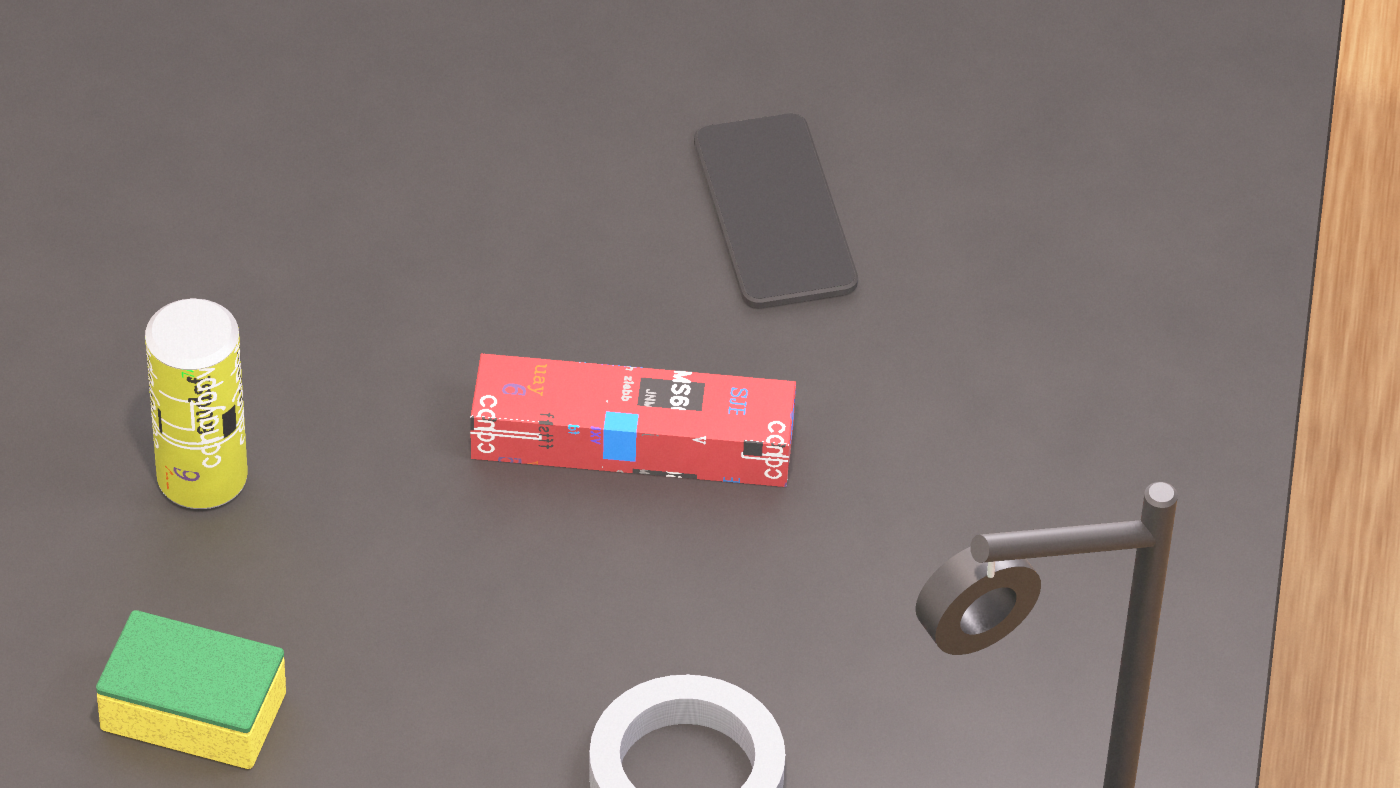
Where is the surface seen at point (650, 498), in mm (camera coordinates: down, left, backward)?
(61, 29, -3138)

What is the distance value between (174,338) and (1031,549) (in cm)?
65.7

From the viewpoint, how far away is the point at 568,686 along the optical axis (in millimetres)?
3048

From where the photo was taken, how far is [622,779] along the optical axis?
297.7cm

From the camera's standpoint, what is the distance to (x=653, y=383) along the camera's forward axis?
123.76 inches

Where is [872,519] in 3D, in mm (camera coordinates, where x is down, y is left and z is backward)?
(73, -101, -3132)

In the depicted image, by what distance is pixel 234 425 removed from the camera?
10.104ft

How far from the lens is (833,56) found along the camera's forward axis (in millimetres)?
3373

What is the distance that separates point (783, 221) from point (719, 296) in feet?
0.22

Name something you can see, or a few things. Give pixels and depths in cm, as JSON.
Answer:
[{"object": "sponge", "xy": [191, 689], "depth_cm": 298.9}, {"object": "can", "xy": [197, 403], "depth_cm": 304.6}]

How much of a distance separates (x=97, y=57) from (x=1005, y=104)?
0.57 meters

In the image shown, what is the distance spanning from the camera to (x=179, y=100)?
3334 mm

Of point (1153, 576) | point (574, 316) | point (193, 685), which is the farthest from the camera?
point (574, 316)

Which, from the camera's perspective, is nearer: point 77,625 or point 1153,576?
point 1153,576

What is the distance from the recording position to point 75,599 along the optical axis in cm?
307.9

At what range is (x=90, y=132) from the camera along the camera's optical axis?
331.5 cm

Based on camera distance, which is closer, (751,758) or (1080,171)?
(751,758)

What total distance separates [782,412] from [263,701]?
0.36 m
